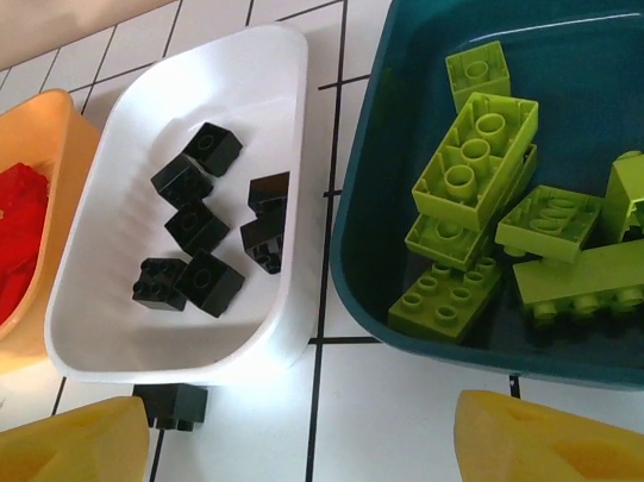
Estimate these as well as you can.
how long the small lime-green plastic lego brick located at x=461, y=187 is in inches?
Answer: around 2.6 inches
What's the distance to the small lime-green plastic lego brick located at x=461, y=187 from the camera position in inches?
Answer: About 8.2 inches.
I'm wondering whether the small lime-green plastic lego brick located at x=461, y=187 is less wide than 0.8 inches. Yes or no?
Answer: no
